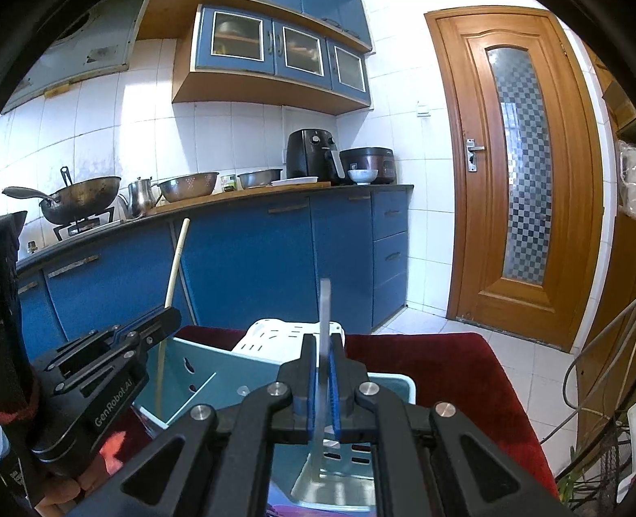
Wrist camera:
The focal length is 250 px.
[request] If you measured straight from the spot at (113,307) to the spot at (386,177) with a ruler, what would you get?
(a) 614 mm
(b) 1317 mm
[reply] b
[request] The spot at (391,133) — depth?
(a) 2285 mm
(b) 801 mm
(c) 474 mm
(d) 1353 mm
[reply] d
[request] What's the distance to the spot at (113,307) from the camera position?
(a) 283 mm
(b) 451 mm
(c) 720 mm
(d) 177 mm
[reply] b
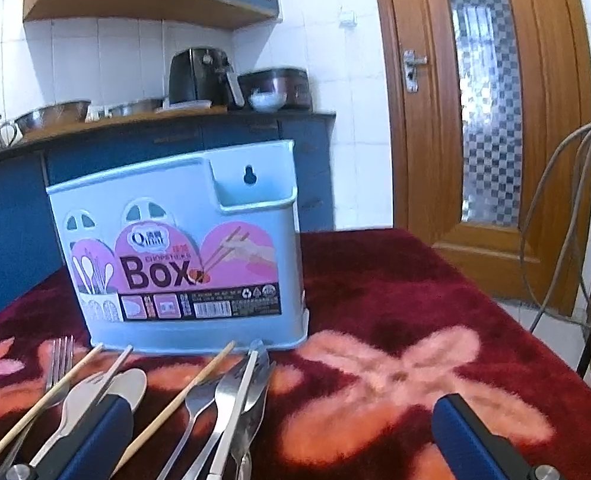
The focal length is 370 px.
[request] If you measured straight from the spot at (429,344) to the spot at (582,223) with a ruler, what would you get?
(a) 1383 mm
(b) 2916 mm
[reply] a
[request] The spot at (98,186) — depth?
(a) 110 mm
(b) 227 mm
[reply] b
[request] What's the distance to the spot at (365,151) from the camera position?
(a) 1589 mm
(b) 1072 mm
[reply] a
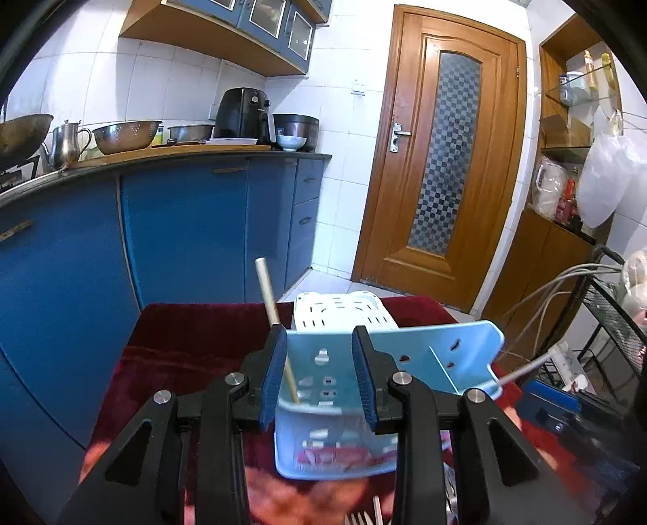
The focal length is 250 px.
[request] If you measured straight from the spot at (497,158) to the spot at (454,366) with a ruler, what would you get?
(a) 498 mm
(b) 710 mm
(c) 1012 mm
(d) 1442 mm
[reply] d
[request] The spot at (125,208) — depth?
(a) 216 mm
(b) 385 mm
(c) 121 mm
[reply] b
[request] What's the distance to the spot at (454,366) from the camera position?
(a) 207 mm
(b) 328 mm
[reply] a
